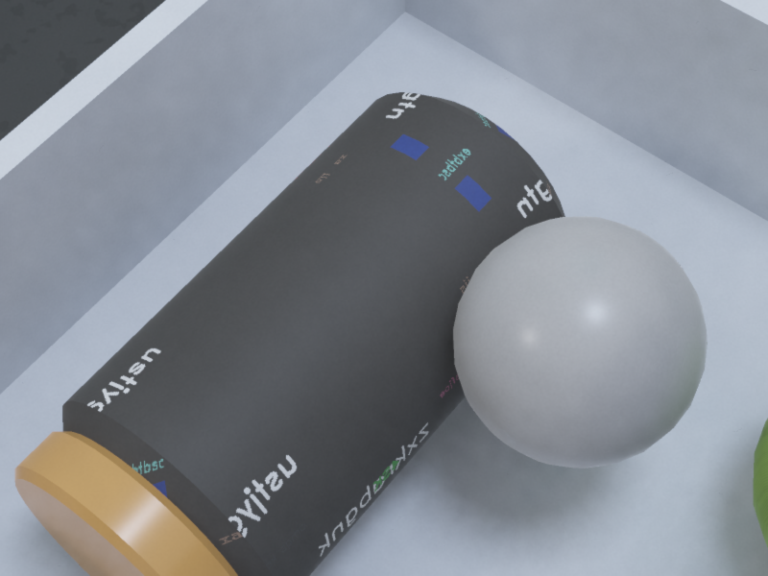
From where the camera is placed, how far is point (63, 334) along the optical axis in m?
0.398

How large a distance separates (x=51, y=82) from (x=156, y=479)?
193 mm

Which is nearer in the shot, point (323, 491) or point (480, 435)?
point (323, 491)

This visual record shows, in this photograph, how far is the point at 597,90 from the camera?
422 millimetres

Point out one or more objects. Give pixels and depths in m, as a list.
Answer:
- ball (580, 342): 0.292 m

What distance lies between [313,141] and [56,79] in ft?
0.291

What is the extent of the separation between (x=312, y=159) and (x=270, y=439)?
5.55 inches

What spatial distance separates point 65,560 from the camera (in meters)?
0.362

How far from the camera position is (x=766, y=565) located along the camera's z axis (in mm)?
356

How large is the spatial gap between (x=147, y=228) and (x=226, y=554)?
12.8cm

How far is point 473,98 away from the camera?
0.439 meters

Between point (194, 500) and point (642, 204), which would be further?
point (642, 204)

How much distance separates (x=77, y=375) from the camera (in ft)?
1.282

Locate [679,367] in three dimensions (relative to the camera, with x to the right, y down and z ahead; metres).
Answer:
(0.062, 0.017, 0.299)

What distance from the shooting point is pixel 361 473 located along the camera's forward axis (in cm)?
32.3

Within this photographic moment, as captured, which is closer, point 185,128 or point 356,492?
point 356,492

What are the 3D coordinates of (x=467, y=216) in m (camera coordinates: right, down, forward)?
(0.020, -0.017, 0.336)

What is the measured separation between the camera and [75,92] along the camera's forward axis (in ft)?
1.152
